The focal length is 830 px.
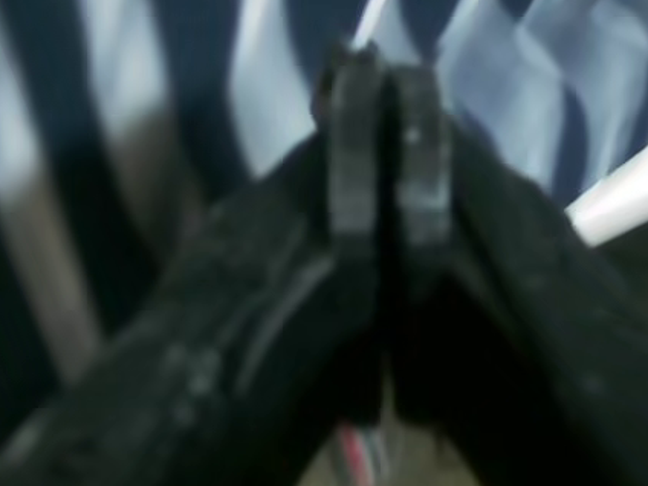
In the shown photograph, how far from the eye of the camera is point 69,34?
16.0cm

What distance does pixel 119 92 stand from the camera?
0.544 feet

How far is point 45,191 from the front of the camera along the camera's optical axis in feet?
0.540

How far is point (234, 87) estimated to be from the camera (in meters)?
0.174

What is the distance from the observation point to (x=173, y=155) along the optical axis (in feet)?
0.567

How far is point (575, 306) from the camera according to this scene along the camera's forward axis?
0.074 meters

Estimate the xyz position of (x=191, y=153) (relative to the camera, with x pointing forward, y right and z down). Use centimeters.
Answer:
(17.4, -2.7, -1.9)

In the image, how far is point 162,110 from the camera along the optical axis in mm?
170

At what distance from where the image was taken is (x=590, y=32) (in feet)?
0.676

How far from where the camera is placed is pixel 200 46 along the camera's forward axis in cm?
17.0
